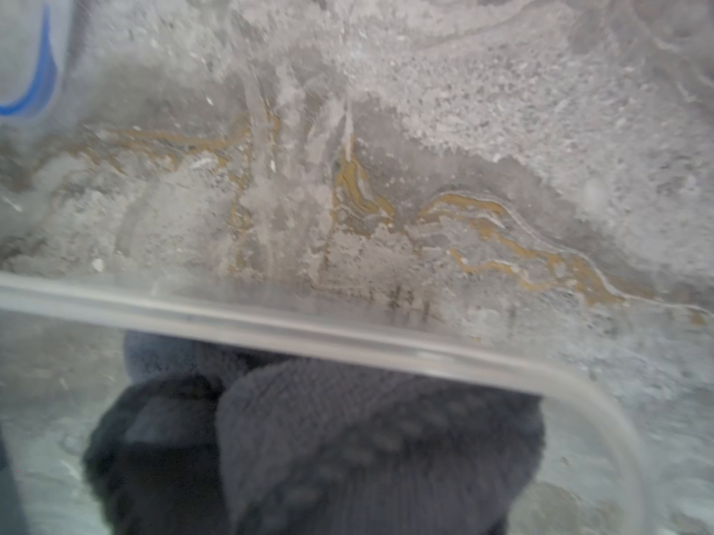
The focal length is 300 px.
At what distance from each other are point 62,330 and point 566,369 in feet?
0.762

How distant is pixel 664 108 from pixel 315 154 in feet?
0.451

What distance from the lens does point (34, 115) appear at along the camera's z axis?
12.4 centimetres

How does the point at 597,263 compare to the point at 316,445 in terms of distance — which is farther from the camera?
the point at 597,263

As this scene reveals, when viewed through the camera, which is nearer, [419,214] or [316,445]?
[316,445]

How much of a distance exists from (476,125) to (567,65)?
0.040 m

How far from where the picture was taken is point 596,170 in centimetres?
13.0

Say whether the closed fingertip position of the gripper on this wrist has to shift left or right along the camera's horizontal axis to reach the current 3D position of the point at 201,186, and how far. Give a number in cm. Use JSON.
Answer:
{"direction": "left", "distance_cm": 6.1}

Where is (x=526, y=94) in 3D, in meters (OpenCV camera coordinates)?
(0.067, -0.065, 0.127)

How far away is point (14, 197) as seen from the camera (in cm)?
12.7

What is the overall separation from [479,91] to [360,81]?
0.160ft

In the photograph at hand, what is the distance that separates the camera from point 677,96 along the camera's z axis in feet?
0.421

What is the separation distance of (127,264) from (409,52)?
15.3cm

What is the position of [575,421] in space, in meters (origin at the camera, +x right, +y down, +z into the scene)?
(0.092, 0.061, 0.138)

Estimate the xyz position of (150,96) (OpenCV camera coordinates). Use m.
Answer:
(-0.093, -0.072, 0.124)

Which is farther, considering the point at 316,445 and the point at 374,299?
the point at 374,299

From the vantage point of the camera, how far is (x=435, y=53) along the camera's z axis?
0.125 meters

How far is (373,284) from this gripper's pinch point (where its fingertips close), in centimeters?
5.9

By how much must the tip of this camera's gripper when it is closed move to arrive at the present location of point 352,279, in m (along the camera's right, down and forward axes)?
(0.006, -0.045, 0.037)

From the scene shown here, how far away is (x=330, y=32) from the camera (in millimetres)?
123

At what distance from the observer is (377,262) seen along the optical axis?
0.131 metres

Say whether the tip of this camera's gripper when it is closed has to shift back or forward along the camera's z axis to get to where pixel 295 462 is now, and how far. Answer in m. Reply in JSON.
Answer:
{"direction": "back", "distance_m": 0.028}

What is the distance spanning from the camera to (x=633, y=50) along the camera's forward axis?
12.7 cm

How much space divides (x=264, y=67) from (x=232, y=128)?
1.08 inches

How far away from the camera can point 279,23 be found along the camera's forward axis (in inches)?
4.83
